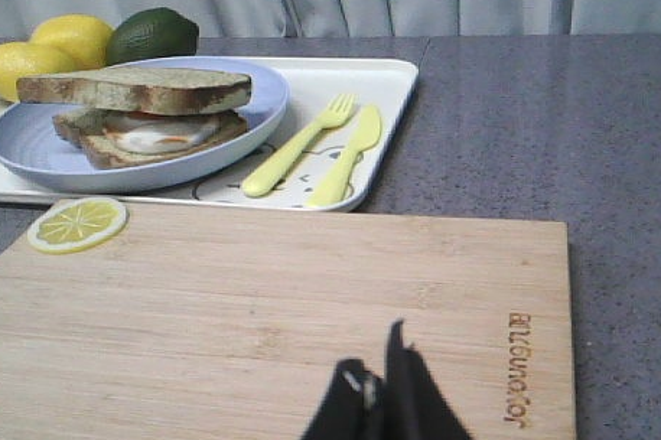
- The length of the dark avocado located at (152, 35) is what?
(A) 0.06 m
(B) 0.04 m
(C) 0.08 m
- C
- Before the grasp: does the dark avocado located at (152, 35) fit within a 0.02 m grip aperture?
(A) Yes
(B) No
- B
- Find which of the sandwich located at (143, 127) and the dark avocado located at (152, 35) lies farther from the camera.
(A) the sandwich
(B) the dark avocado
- B
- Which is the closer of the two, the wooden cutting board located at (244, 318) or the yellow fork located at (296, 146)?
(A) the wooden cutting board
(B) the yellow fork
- A
